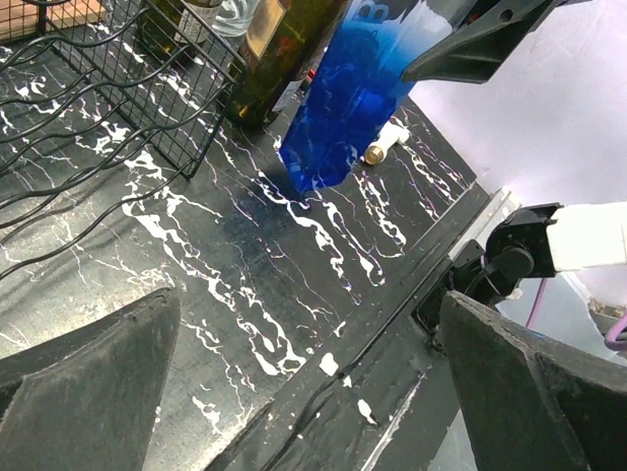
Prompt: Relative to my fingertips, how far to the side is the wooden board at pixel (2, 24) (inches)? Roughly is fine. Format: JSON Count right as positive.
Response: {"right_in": -11}

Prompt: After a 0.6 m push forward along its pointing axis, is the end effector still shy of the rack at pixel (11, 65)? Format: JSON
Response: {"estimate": false}

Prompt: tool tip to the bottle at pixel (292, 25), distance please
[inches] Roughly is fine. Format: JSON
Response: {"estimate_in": 13}

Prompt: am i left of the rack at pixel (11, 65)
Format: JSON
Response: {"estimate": false}

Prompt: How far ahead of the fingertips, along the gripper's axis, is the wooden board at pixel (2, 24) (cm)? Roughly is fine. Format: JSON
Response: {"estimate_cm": 31}

